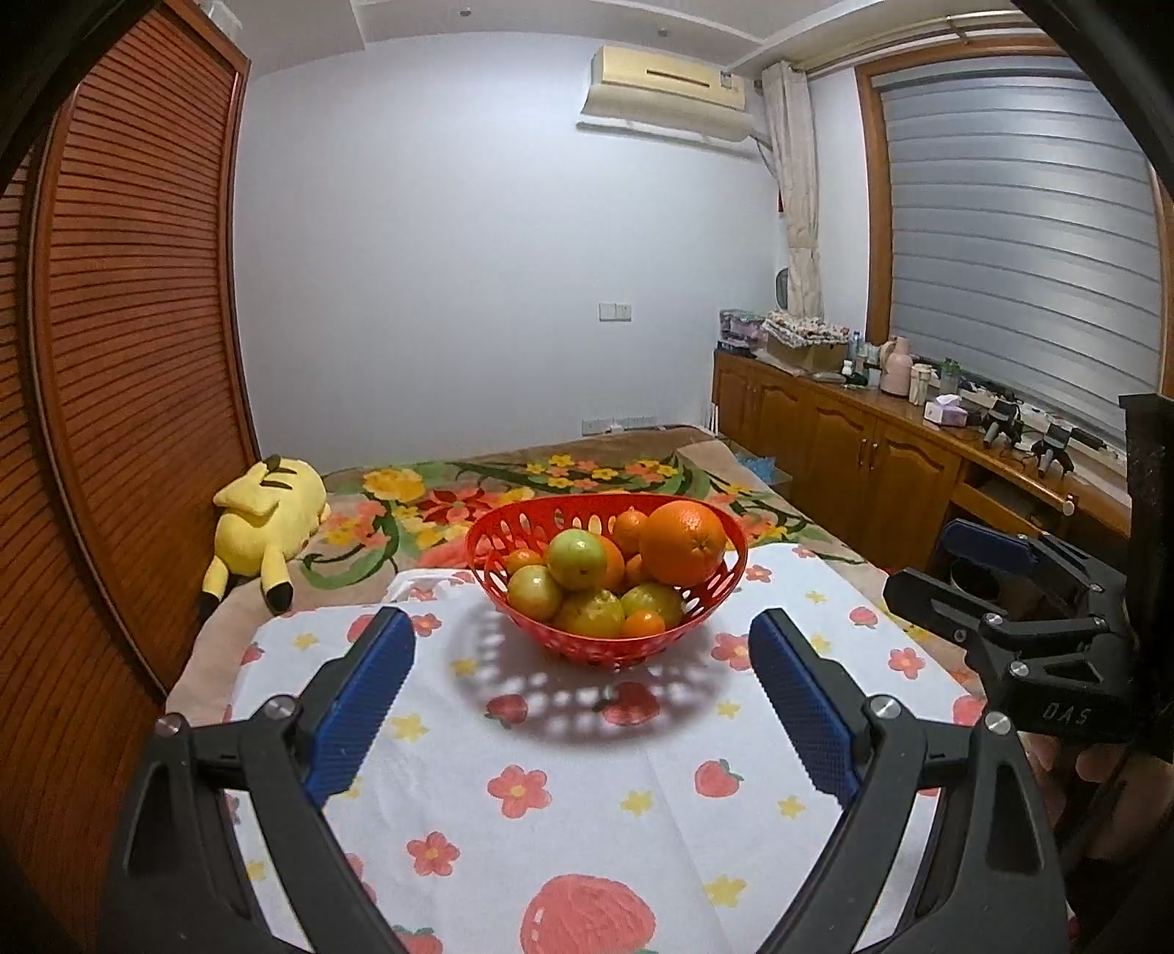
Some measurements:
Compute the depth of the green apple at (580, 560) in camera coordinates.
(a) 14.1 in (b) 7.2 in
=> (a) 14.1 in
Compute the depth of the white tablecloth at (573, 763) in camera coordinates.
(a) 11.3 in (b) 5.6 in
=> (a) 11.3 in
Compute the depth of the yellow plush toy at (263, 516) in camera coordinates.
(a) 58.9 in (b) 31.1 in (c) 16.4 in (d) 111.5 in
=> (b) 31.1 in
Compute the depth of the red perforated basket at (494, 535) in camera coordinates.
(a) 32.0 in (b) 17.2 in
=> (b) 17.2 in
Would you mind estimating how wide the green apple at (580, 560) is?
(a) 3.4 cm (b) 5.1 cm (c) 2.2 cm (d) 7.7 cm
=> (b) 5.1 cm
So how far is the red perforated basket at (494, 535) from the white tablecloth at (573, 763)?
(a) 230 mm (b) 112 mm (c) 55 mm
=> (a) 230 mm
